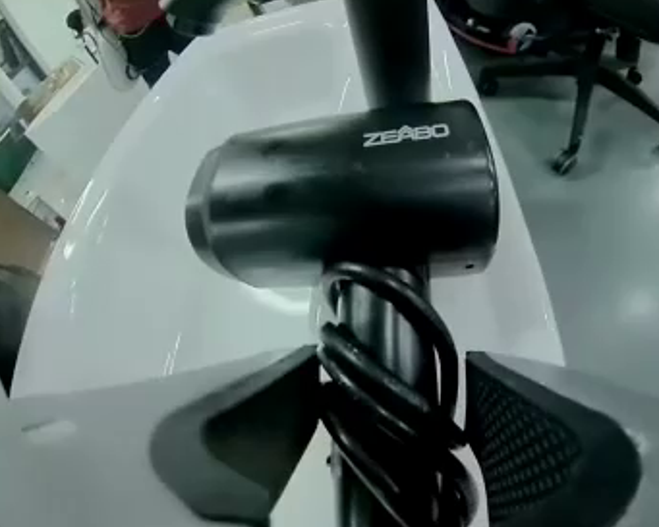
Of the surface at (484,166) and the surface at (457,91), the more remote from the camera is the surface at (457,91).
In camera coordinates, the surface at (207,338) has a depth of 18.6 centimeters.
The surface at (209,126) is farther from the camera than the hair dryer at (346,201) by 25.7 centimeters.
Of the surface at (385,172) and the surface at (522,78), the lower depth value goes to the surface at (385,172).
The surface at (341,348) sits 10.5 centimeters from the camera.
